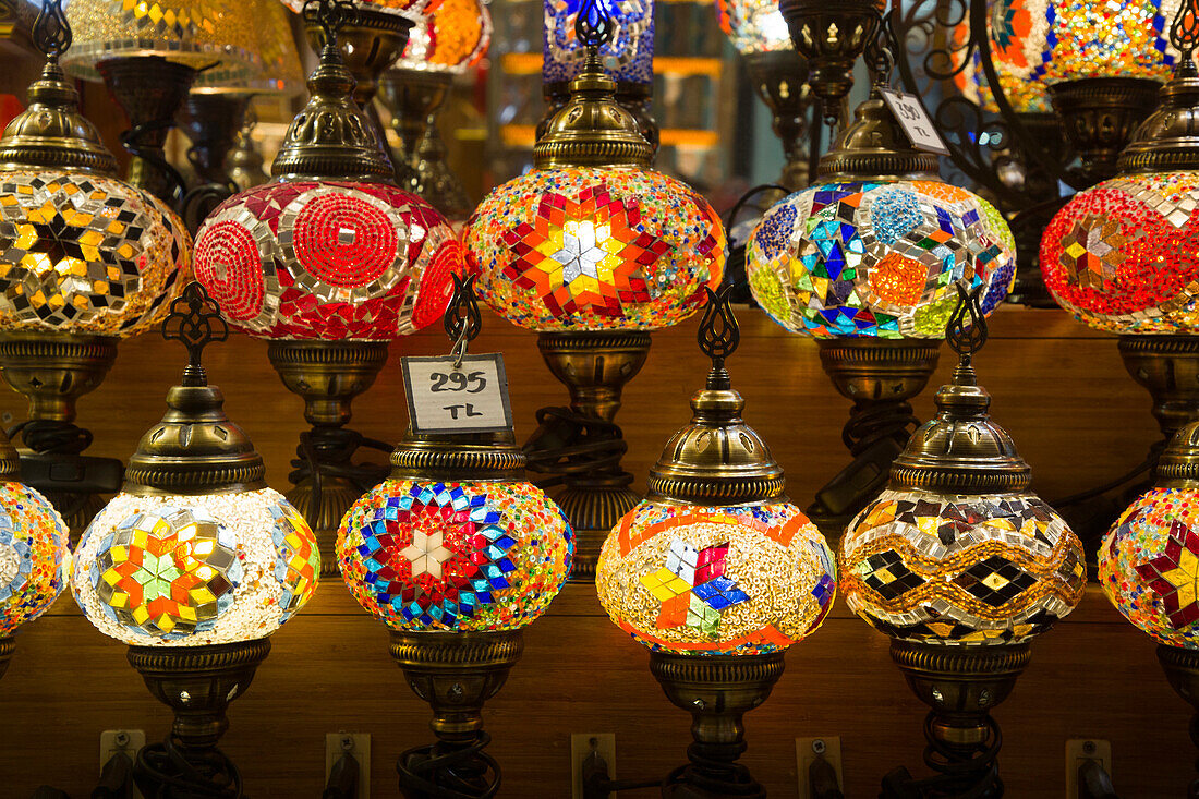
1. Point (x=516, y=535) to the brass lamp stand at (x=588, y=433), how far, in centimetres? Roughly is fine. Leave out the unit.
22
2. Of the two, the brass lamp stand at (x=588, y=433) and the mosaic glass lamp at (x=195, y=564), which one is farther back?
brass lamp stand
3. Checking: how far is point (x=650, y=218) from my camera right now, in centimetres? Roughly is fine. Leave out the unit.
119
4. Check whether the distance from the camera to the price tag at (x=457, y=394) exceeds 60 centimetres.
Yes.
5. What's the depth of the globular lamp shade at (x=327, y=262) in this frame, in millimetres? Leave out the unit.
1184
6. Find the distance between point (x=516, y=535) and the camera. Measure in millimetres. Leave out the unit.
1094
